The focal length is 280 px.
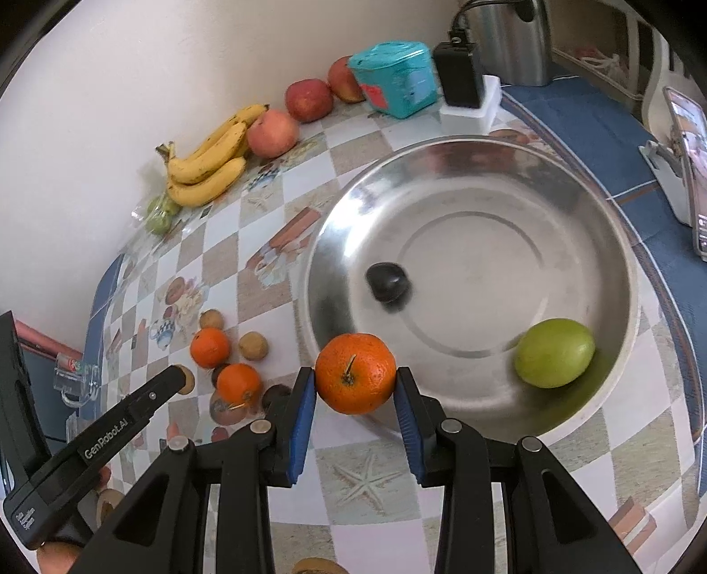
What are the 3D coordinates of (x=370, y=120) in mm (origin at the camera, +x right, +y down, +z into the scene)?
(22, -216, 307)

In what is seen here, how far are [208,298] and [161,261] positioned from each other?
0.193 m

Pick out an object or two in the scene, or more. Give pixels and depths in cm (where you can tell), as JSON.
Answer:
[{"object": "green fruit", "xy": [555, 354], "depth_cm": 11.0}, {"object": "stand", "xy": [672, 193]}, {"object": "orange", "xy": [355, 373], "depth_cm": 10.7}, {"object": "dark plum", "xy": [387, 281], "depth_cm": 18.2}, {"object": "steel bowl", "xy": [465, 212], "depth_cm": 20.3}]

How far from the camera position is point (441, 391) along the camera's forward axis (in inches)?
6.17

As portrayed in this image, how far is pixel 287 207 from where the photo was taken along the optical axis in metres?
0.288

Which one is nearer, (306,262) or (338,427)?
(338,427)

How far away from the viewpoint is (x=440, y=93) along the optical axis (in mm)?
283

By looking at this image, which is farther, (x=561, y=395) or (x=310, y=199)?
(x=310, y=199)

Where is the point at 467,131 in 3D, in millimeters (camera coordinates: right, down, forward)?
(116, -160, 230)

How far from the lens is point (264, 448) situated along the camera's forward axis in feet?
0.216

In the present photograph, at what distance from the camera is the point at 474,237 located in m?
0.192

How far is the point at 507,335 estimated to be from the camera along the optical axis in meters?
0.155

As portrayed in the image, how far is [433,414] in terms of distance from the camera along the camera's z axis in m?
0.080

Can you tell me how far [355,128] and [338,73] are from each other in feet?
0.358

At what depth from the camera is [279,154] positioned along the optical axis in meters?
0.343

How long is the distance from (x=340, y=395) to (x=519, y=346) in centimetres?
10.2

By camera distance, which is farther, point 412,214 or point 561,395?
point 412,214

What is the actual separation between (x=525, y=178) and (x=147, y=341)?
19.50 inches
